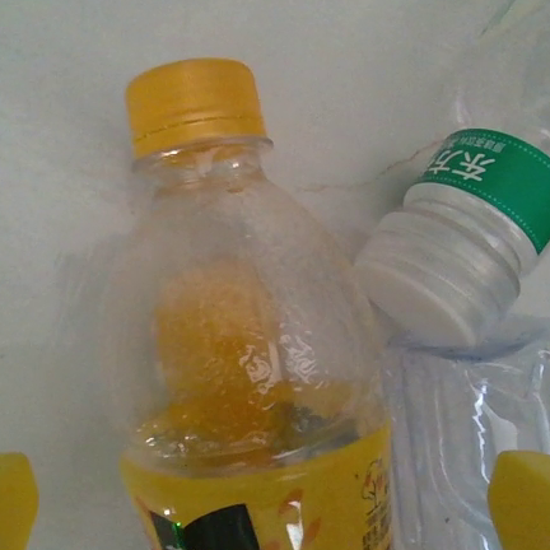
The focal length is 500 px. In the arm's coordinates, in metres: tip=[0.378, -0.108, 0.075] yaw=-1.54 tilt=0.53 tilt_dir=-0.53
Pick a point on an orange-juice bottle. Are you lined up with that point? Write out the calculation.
Orange-juice bottle: at (253, 368)
Where the gripper would land: (262, 477)
Error right in the image: about 0.000 m
Error up in the image: about 0.020 m
Image right, in the arm's axes = (cos(yaw), sin(yaw)) = (cos(-1.54), sin(-1.54)) = (0.031, -1.000)
Image up, in the arm's axes = (-sin(yaw), cos(yaw)) = (1.000, 0.031)
Move = error right * image right + error up * image up = 0.000 * (0.031, -1.000) + 0.020 * (1.000, 0.031) = (0.020, 0.001) m
New position = tip + move = (0.378, -0.108) + (0.020, 0.001) = (0.398, -0.107) m
Length of the move = sqrt(0.020^2 + 0.001^2) = 0.02002 m
Lined up (within 0.02 m)? 0.02002 >= 0.02, so no
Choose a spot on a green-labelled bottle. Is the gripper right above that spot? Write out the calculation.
Green-labelled bottle: at (508, 177)
Where the gripper would land: (262, 477)
Error right in the image: about 0.067 m
Error up in the image: about 0.062 m
Image right, in the arm's axes = (cos(yaw), sin(yaw)) = (cos(-1.54), sin(-1.54)) = (0.031, -1.000)
Image up, in the arm's axes = (-sin(yaw), cos(yaw)) = (1.000, 0.031)
Move = error right * image right + error up * image up = 0.067 * (0.031, -1.000) + 0.062 * (1.000, 0.031) = (0.064, -0.065) m
New position = tip + move = (0.378, -0.108) + (0.064, -0.065) = (0.442, -0.173) m
Length of the move = sqrt(0.064^2 + (-0.065)^2) = 0.091 m
Lined up (within 0.02 m)? 0.091 >= 0.02, so no
